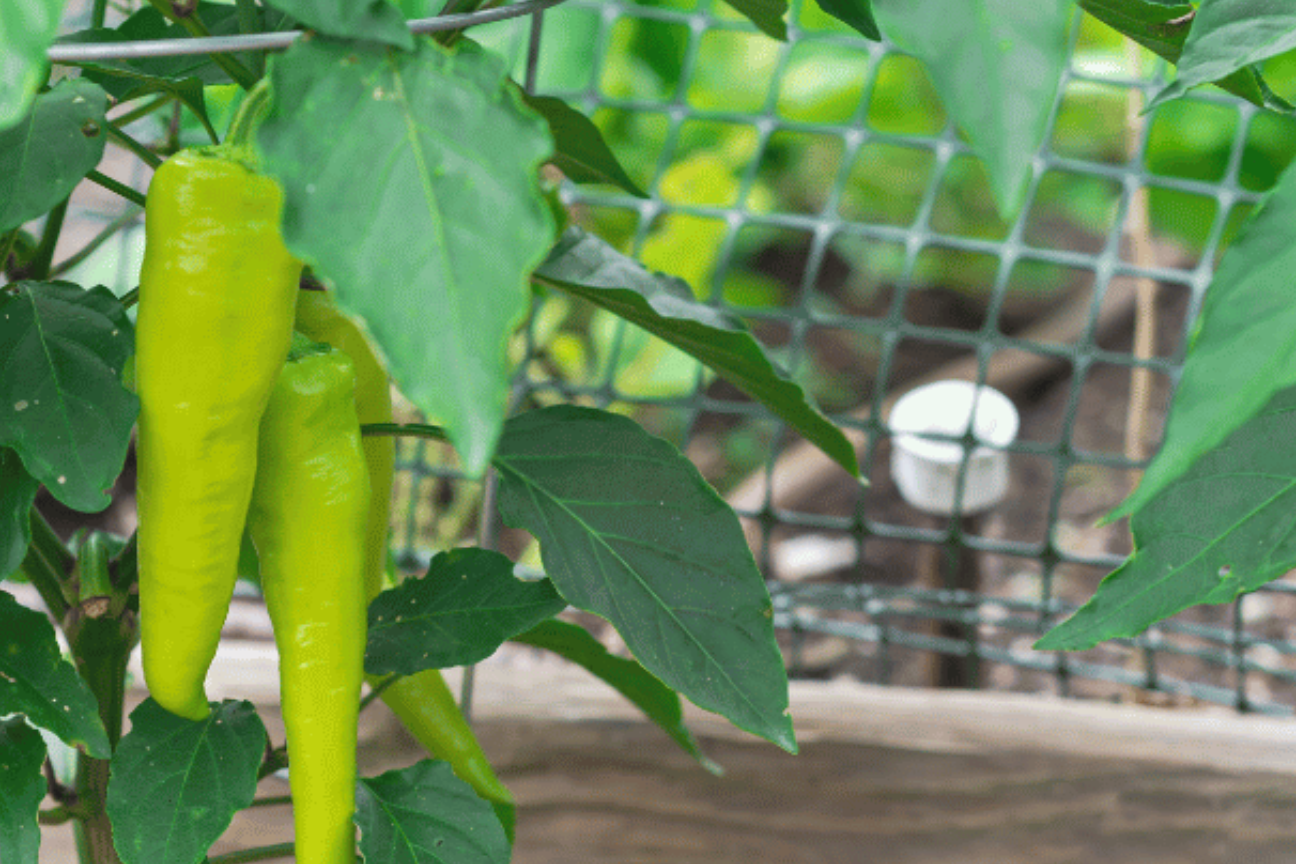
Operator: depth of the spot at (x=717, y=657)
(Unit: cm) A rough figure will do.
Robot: 67 centimetres
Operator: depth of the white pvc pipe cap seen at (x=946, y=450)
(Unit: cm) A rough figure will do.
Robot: 108 centimetres
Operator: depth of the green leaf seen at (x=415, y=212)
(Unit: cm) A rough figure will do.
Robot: 53 centimetres
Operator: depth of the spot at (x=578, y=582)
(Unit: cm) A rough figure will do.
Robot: 68 centimetres
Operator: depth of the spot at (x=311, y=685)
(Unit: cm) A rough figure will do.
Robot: 64 centimetres
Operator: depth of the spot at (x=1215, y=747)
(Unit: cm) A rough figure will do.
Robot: 92 centimetres
